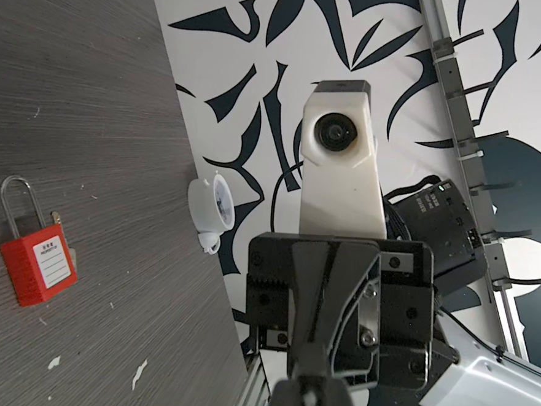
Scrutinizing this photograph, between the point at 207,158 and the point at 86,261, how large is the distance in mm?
393

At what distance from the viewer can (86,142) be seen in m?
0.426

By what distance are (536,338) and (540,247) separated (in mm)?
147

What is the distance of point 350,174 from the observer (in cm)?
20.9

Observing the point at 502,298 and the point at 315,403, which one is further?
the point at 502,298

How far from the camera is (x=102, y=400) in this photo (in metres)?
0.375

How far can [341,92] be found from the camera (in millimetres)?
199

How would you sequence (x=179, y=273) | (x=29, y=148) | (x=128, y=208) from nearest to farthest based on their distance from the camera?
(x=29, y=148) < (x=128, y=208) < (x=179, y=273)

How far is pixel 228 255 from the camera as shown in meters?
0.775

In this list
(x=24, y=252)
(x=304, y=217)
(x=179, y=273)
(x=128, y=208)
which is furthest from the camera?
(x=179, y=273)

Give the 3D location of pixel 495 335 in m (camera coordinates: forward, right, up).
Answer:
(0.695, 0.392, -0.211)

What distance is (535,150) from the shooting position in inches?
25.49

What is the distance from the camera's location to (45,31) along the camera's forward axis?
0.398 m

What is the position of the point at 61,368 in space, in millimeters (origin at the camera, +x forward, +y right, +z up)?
(339, -157, -116)

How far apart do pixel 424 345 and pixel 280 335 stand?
3.03 inches

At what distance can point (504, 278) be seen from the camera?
65.4 centimetres

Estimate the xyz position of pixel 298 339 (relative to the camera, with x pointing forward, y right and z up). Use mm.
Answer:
(153, 11, -46)

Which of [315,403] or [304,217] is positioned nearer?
[315,403]

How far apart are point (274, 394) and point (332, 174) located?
0.134 metres

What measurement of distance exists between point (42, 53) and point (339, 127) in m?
0.322

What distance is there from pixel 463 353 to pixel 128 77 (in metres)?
0.477

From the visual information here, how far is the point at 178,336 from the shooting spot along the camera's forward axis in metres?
0.523

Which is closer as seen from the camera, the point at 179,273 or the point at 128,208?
the point at 128,208
